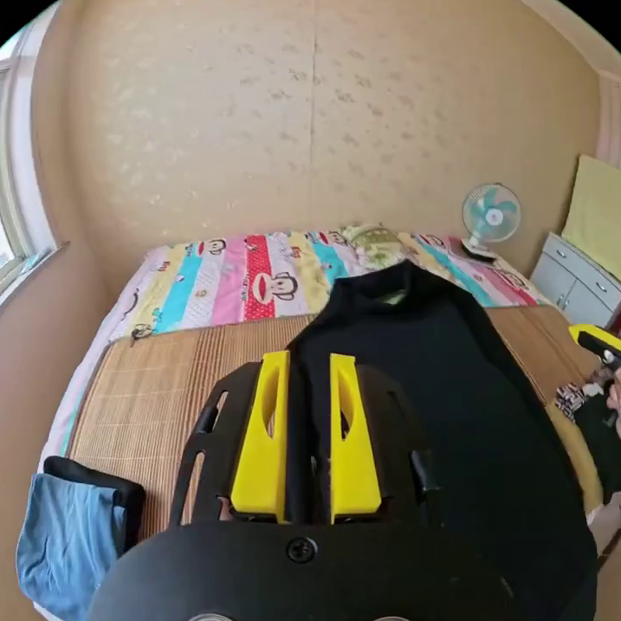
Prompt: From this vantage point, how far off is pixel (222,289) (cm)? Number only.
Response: 91.9

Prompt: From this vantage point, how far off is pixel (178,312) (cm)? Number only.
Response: 81.4

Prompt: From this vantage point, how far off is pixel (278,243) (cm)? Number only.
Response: 124.4

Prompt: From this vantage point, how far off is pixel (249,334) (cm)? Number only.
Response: 71.0

